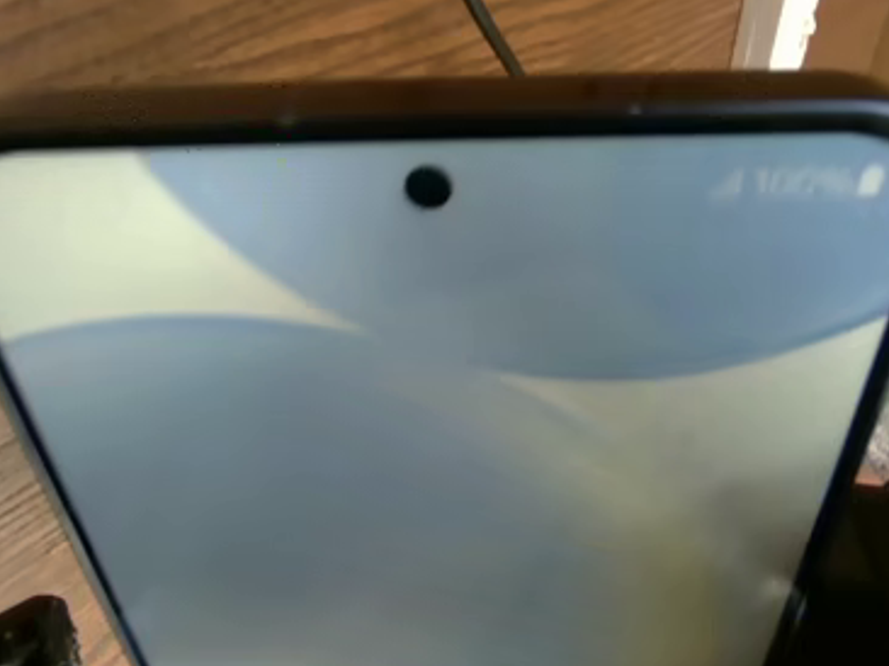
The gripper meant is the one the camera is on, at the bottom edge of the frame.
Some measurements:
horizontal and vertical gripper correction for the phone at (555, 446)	right: 1 cm, then up: 4 cm
